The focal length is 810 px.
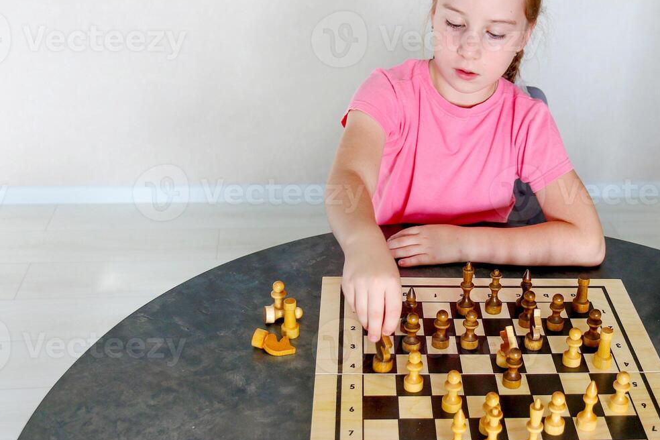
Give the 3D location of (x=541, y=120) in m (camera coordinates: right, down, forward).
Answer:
(0.48, -0.23, 1.82)

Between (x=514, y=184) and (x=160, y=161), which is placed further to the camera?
(x=160, y=161)

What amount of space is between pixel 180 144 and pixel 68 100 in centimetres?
46

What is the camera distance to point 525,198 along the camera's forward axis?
2.06 m

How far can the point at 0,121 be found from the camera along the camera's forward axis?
10.9 feet

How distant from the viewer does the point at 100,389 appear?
1195 millimetres

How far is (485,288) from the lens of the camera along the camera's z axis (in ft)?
4.72

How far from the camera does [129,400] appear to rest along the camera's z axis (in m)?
1.17

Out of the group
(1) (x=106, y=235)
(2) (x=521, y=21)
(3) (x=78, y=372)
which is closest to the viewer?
(3) (x=78, y=372)

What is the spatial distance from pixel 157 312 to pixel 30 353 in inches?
52.3

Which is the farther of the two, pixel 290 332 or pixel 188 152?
pixel 188 152

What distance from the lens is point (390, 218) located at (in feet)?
6.32

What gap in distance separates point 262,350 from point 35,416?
0.33 meters

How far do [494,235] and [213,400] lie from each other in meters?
0.64

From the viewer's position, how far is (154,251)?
10.2 feet

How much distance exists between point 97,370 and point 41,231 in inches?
84.6

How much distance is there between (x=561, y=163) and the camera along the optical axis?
1.72 m

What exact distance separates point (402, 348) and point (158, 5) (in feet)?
7.40

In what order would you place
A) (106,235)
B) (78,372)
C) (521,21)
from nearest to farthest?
(78,372) < (521,21) < (106,235)

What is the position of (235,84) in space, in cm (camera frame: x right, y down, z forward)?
(-37, -54, 328)

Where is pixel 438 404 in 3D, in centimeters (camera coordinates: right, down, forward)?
(16, 26, 115)

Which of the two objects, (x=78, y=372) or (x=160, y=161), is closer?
(x=78, y=372)

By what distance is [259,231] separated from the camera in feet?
10.7
